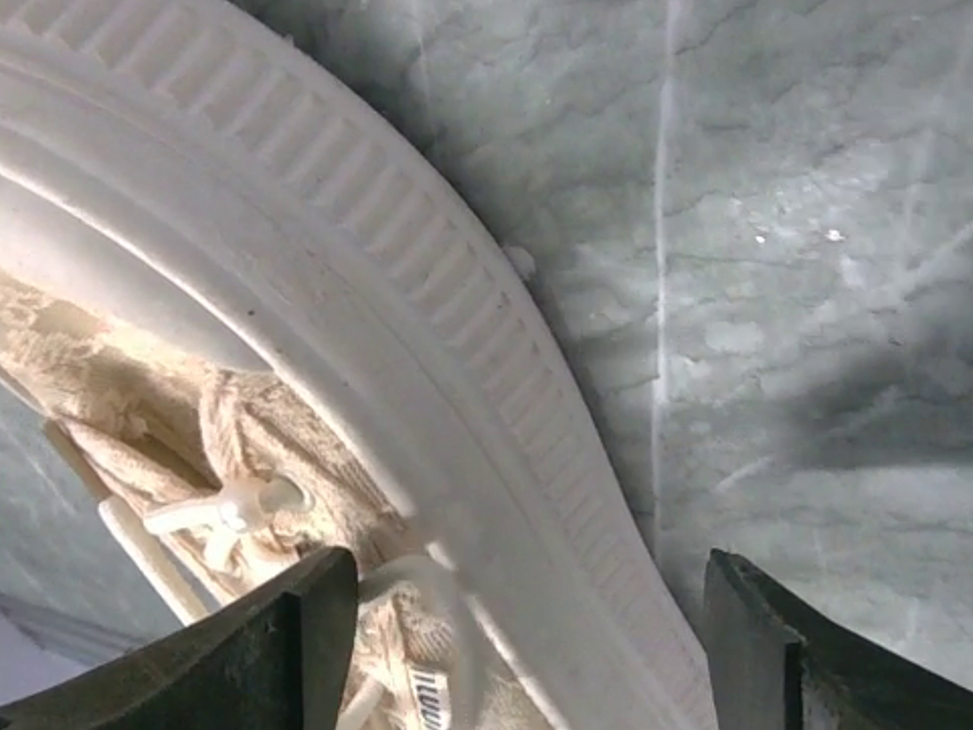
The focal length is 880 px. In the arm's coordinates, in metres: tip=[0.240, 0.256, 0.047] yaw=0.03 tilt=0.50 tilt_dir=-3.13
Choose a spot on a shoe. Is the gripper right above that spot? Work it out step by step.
Shoe: pixel (140, 203)
Where the gripper would land: (583, 495)
Offset right in the image: about -0.053 m
Offset up in the image: about 0.061 m
Image right, in the arm's axes = (cos(yaw), sin(yaw)) = (cos(0.03), sin(0.03)) = (1.000, 0.030)
Image up, in the arm's axes = (-sin(yaw), cos(yaw)) = (-0.030, 1.000)
Move = offset right * image right + offset up * image up = -0.053 * (1.000, 0.030) + 0.061 * (-0.030, 1.000) = (-0.055, 0.059) m
Goal = tip + move = (0.240, 0.256) + (-0.055, 0.059) = (0.185, 0.315) m
Length of the move = sqrt((-0.055)^2 + 0.059^2) = 0.081 m
Lined up (within 0.02 m)? 0.081 >= 0.02, so no
